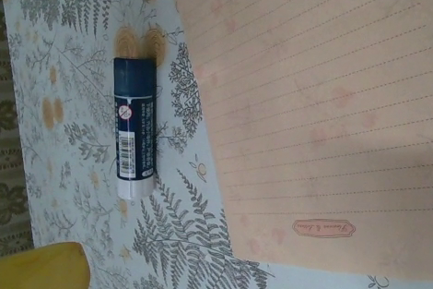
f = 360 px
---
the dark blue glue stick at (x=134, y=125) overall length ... 9.6cm
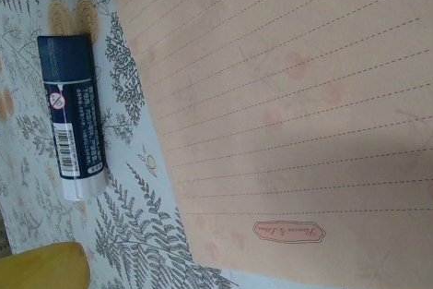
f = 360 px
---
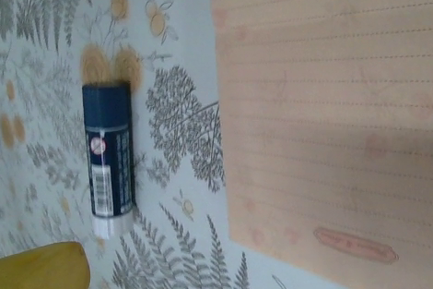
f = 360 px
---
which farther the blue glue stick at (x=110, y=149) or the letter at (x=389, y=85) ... the blue glue stick
